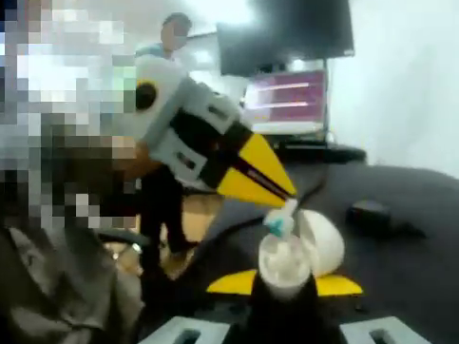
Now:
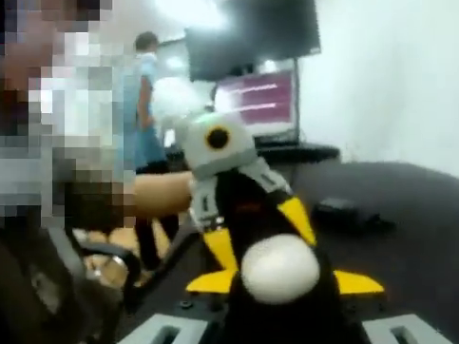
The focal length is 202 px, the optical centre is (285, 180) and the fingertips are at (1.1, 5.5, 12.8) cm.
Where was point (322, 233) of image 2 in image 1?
[355, 236]
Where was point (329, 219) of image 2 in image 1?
[361, 223]
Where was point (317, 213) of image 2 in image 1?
[351, 216]
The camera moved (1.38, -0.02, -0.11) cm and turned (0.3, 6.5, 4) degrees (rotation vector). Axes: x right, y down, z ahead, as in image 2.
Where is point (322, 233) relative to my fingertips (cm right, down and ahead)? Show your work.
In image 1: (355, 236)
Lens distortion: too large to triangulate
Depth by eye ~ 21.0 cm
Right of the camera ~ 4.0 cm
Down from the camera ~ 5.7 cm
Offset = (right, down, depth) - fingertips = (4.0, 5.7, 21.0) - (1.1, 5.5, 12.8) = (2.9, 0.2, 8.2) cm
Between the fingers? no
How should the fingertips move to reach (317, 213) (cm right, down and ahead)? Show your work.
In image 1: (351, 216)
Lens distortion: too large to triangulate
Depth by eye ~ 24.0 cm
Right of the camera = (x - centre x) * depth / focal length = (317 - 285) * 24.0 / 202 = 3.8 cm
Down from the camera = (y - centre y) * depth / focal length = (213 - 180) * 24.0 / 202 = 3.9 cm
Offset = (right, down, depth) - fingertips = (3.8, 3.9, 24.0) - (1.1, 5.5, 12.8) = (2.7, -1.6, 11.2) cm
Between the fingers? no
